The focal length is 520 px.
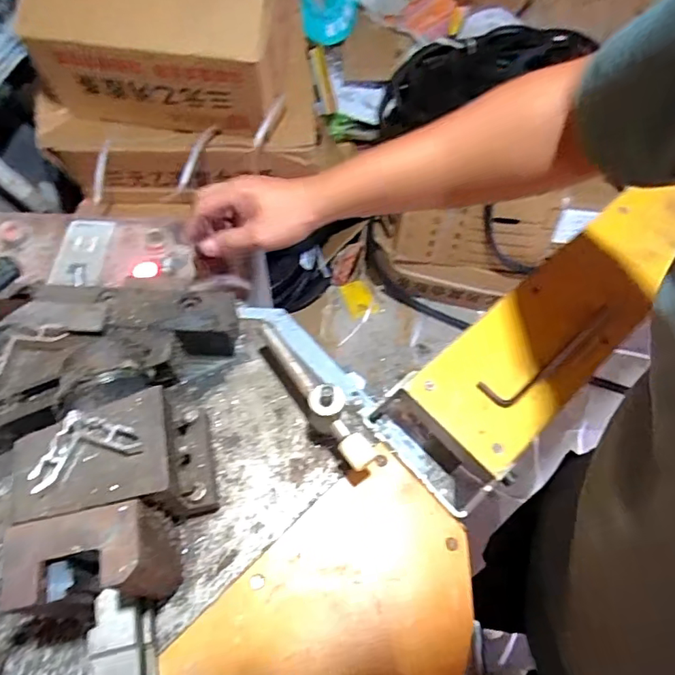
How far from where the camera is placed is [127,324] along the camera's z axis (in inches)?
19.20

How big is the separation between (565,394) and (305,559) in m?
0.297

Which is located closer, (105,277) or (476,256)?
(105,277)

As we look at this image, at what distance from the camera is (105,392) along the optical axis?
416 mm

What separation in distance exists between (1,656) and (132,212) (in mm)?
1284

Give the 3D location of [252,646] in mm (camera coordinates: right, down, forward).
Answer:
(-66, 240, 406)

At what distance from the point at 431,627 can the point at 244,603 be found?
0.497ft

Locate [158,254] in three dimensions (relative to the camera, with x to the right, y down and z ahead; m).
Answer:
(-0.222, -0.102, 0.646)

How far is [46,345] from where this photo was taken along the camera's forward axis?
466mm

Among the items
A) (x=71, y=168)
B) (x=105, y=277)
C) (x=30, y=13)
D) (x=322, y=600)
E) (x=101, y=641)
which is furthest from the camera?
(x=71, y=168)

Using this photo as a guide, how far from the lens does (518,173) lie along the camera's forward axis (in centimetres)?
46.1

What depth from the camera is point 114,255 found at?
2.112 feet

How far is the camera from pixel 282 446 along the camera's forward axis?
486mm

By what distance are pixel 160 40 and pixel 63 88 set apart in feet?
0.879

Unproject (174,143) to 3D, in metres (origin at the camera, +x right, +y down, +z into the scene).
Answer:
(-0.392, -0.466, 1.256)

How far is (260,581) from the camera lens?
1.403ft

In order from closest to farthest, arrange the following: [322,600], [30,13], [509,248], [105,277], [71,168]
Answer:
1. [322,600]
2. [105,277]
3. [30,13]
4. [71,168]
5. [509,248]

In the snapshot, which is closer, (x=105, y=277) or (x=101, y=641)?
(x=101, y=641)

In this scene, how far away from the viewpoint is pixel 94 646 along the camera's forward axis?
0.349 meters

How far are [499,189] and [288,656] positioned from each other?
43.1cm

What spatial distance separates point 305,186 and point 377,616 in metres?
0.385

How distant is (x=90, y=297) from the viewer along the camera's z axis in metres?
0.503

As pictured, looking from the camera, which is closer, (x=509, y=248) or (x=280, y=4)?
(x=280, y=4)
